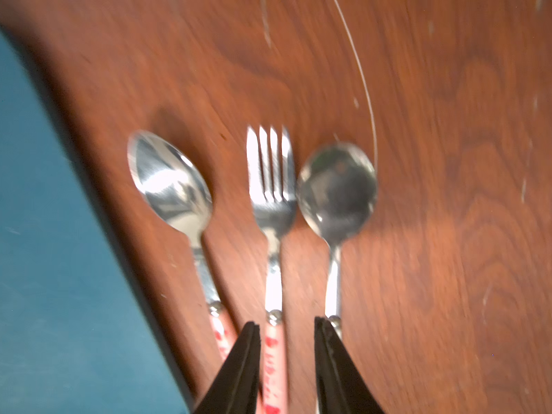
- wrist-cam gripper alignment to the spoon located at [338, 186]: right by 0.019 meters; up by 0.050 meters
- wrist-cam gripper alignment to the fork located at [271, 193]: left by 0.011 meters; up by 0.041 meters
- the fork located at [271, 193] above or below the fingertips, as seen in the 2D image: above
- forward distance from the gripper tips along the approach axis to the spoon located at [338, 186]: 0.030 meters
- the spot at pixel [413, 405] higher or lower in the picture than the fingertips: lower
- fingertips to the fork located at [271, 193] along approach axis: 0.044 meters
